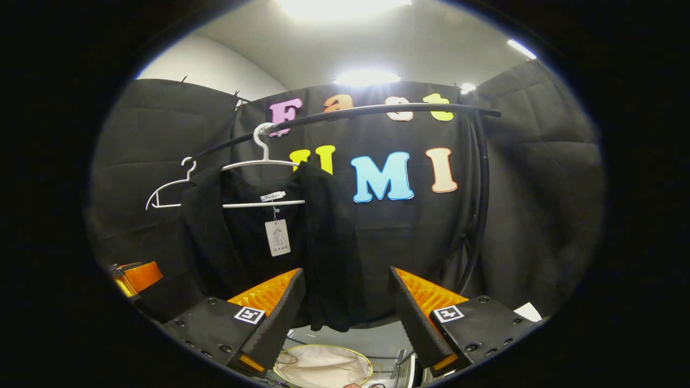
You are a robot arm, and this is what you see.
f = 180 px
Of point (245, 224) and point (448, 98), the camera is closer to point (245, 224).
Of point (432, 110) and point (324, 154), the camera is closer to point (432, 110).
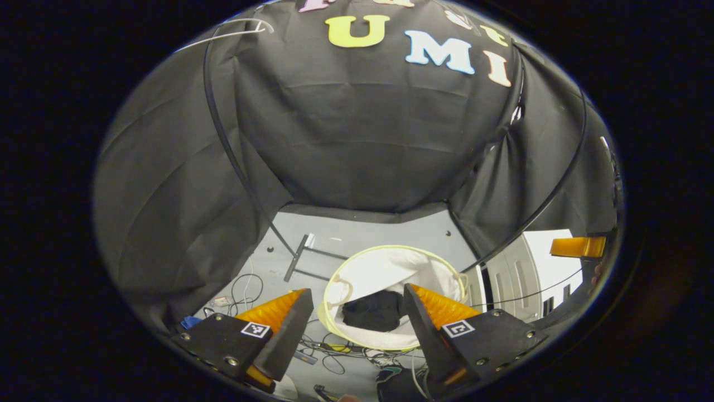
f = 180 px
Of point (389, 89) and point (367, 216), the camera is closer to point (389, 89).
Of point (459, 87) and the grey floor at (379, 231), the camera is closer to point (459, 87).
